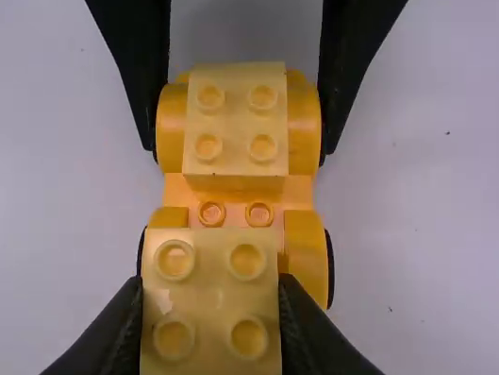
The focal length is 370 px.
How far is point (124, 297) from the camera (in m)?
0.08
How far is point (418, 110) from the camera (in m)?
0.16
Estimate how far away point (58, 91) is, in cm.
17.0
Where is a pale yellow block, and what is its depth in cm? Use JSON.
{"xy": [210, 318], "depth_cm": 8.2}
